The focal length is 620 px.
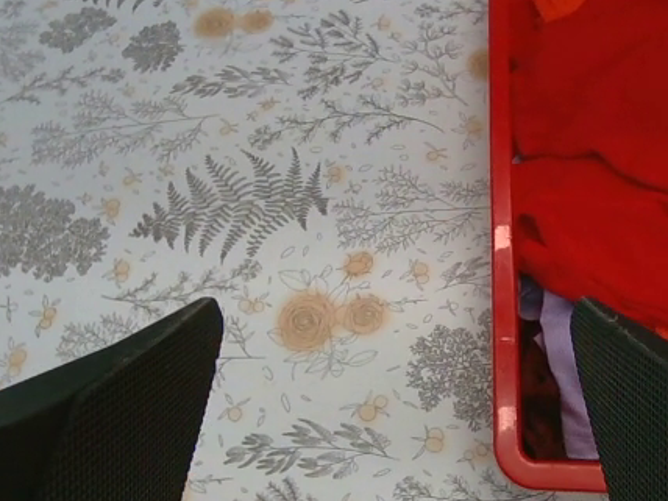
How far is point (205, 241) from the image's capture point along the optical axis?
19.00 inches

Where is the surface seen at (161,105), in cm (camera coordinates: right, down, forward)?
(-15.0, -12.7, 55.1)

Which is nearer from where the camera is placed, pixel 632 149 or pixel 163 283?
pixel 632 149

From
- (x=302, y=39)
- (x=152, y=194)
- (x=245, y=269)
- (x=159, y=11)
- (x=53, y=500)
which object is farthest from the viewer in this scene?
(x=159, y=11)

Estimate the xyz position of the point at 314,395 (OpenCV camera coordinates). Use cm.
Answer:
(-1.2, 9.7, 41.5)

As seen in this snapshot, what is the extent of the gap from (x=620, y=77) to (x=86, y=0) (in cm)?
51.5

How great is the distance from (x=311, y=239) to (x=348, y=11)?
0.23 m

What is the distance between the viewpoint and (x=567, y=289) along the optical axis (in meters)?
0.34

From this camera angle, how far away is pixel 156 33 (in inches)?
23.27

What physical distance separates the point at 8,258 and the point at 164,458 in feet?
1.48

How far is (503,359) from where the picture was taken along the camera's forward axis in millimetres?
323

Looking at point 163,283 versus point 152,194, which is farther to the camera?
point 152,194

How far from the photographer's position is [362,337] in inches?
16.77

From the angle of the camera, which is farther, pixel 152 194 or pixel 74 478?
pixel 152 194

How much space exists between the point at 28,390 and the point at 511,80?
0.41 m

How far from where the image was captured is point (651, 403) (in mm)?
97

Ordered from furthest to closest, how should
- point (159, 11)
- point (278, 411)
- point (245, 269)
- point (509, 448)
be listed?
point (159, 11) > point (245, 269) > point (278, 411) > point (509, 448)

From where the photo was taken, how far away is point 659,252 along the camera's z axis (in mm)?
332

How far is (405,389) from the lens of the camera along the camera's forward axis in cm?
40.5

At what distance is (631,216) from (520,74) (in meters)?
0.15

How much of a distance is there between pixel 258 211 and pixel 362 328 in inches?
5.07

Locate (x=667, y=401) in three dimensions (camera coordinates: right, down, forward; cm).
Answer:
(5.2, 2.4, 9.2)

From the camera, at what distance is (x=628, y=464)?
10.8 cm
